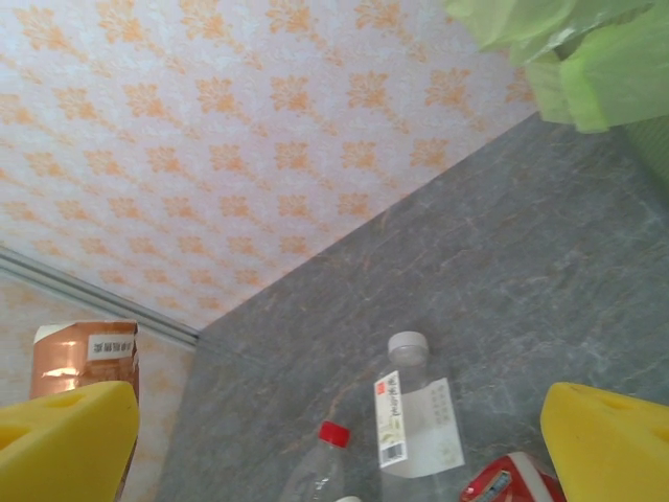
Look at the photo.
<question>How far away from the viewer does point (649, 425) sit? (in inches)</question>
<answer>Its depth is about 2.8 inches.</answer>
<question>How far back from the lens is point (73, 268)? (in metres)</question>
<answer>I'd say 0.806 metres.</answer>
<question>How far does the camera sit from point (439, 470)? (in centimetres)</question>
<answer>36.1 centimetres.</answer>
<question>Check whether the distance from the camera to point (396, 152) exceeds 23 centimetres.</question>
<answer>yes</answer>
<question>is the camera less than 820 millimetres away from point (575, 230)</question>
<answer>yes</answer>
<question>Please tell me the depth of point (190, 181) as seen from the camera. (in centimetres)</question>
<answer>I'd estimate 61.6 centimetres.</answer>
